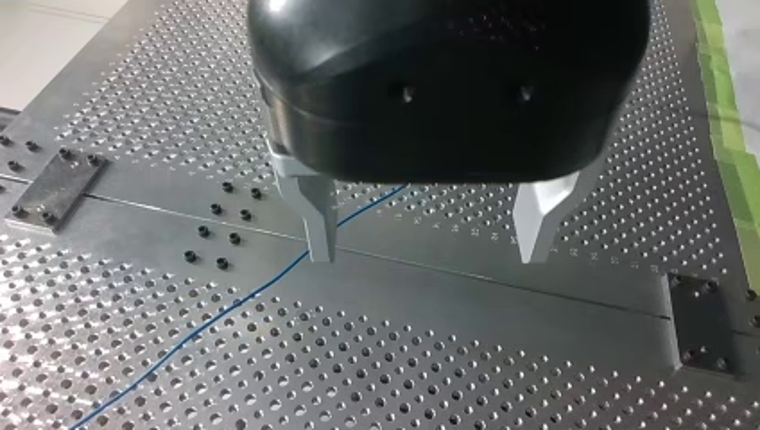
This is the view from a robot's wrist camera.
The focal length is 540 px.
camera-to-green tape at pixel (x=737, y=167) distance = 64.5 centimetres
